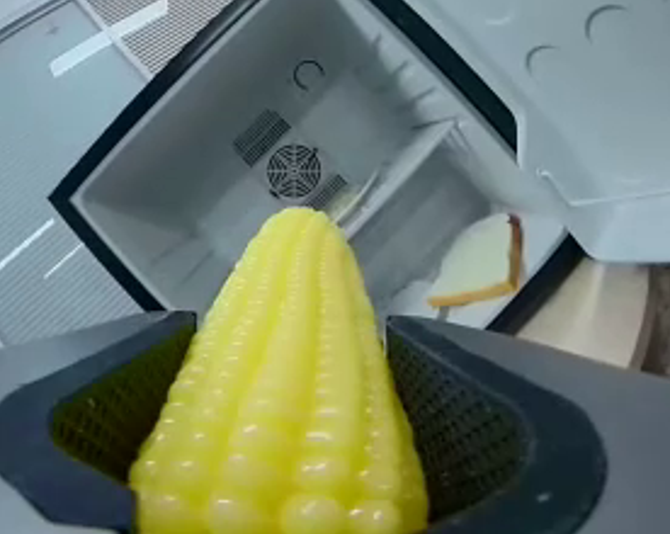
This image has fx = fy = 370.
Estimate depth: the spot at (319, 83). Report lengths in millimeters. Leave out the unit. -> 501
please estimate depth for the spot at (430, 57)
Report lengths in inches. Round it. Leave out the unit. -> 12
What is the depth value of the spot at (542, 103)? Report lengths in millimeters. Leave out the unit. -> 262
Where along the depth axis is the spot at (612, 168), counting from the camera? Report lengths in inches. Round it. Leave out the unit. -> 11
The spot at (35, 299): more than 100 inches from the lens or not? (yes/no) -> no
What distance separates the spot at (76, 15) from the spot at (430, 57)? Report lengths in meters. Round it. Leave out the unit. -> 1.75
